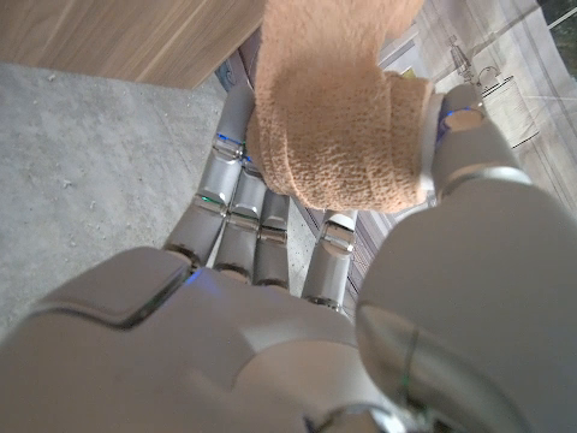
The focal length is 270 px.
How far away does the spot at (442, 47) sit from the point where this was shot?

51.7 cm

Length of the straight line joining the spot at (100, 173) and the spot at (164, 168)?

12.1 cm

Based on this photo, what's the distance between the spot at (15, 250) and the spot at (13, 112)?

17.9 cm

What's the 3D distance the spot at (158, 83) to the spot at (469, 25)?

62.3 cm

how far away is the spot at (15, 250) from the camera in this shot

31.2 cm

